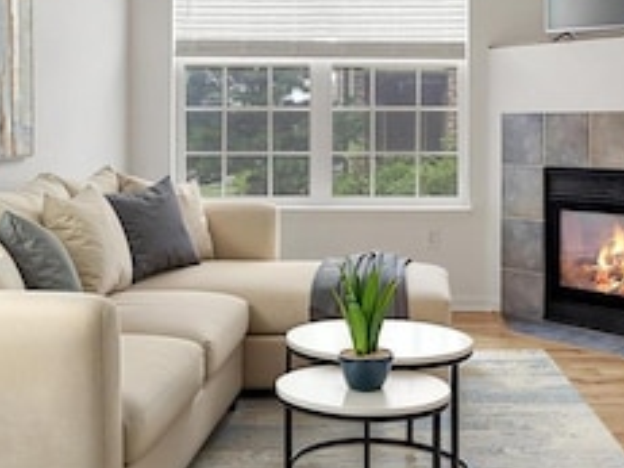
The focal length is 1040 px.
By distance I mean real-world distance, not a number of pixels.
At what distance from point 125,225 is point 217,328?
1076 millimetres

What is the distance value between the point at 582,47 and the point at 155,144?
2.61m

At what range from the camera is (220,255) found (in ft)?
17.1

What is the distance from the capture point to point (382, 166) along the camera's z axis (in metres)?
6.39

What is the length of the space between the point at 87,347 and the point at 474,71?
4189mm

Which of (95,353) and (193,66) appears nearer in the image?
(95,353)

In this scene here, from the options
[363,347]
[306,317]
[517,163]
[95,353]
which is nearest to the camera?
[95,353]

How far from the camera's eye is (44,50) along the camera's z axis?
4.96 metres

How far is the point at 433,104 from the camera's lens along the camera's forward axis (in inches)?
250

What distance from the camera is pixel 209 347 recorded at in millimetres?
3550

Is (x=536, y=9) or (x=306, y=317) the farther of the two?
(x=536, y=9)

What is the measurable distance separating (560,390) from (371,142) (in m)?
2.40

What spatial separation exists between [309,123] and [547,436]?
3.07 meters

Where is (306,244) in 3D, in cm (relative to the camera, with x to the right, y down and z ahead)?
(-2, 6, 640)

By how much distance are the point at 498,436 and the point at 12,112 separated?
7.88 feet

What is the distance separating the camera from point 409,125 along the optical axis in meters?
6.36

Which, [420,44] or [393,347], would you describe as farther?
[420,44]

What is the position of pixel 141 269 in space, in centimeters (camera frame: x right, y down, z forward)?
(-72, 14, 459)

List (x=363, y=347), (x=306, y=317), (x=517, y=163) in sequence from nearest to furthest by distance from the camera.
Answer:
(x=363, y=347)
(x=306, y=317)
(x=517, y=163)

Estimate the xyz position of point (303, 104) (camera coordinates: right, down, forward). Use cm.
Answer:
(-4, -80, 638)

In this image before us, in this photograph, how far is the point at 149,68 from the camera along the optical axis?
20.9 ft

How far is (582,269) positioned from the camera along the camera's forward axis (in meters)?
5.72

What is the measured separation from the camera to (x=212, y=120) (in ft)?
21.1
